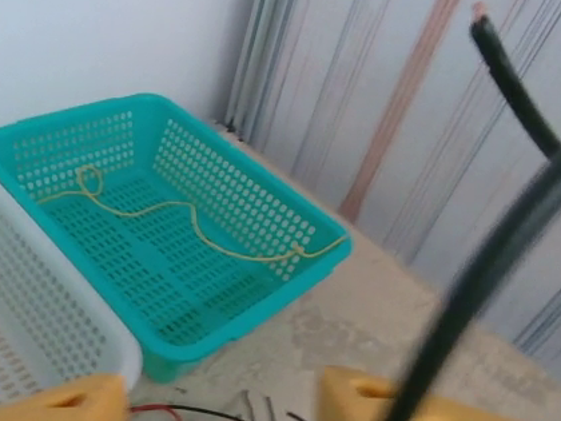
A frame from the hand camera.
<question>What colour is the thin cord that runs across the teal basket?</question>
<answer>yellow</answer>
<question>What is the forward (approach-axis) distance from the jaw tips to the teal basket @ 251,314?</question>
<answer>The remaining forward travel before the fingers are even with the teal basket @ 251,314 is 28.3 centimetres.</answer>
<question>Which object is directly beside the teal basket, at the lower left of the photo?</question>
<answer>a white basket</answer>
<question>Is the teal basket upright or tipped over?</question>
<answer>upright</answer>
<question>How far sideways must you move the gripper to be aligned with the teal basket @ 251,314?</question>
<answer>The horizontal offset in the image from the tool tip to the teal basket @ 251,314 is 3.0 centimetres to the right.</answer>
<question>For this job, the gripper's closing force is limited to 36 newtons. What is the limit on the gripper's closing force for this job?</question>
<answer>36 newtons</answer>
